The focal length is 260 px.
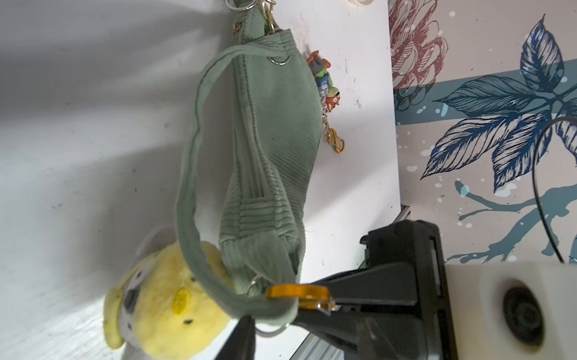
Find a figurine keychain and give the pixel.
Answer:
[323,80]

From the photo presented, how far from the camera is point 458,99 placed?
1.911ft

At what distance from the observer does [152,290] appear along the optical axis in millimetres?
139

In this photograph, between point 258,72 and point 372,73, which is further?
point 372,73

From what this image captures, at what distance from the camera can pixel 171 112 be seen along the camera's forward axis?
22.2cm

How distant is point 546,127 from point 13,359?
78.0cm

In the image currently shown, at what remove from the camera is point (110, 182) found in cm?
19.3

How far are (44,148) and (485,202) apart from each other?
2.501 feet

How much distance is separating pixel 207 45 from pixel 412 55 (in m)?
0.56

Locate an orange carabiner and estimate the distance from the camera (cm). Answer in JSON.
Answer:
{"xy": [298, 292], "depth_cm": 11.7}

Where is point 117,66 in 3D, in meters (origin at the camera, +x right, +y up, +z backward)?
(-0.117, 0.074, -0.194)

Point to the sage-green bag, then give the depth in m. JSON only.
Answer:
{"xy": [276, 121], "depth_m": 0.219}

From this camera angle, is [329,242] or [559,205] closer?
[329,242]

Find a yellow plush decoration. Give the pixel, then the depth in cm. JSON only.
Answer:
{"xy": [166, 316], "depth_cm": 13.5}

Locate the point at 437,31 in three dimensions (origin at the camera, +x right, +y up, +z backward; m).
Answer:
(0.340, 0.317, -0.572)

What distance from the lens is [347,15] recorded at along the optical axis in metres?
0.43

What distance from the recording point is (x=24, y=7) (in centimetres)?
16.0

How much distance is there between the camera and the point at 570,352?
7.2 cm

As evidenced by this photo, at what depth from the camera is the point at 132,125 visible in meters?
0.20

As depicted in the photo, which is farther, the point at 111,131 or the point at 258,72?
the point at 258,72

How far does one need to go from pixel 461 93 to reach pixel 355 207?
0.37 meters
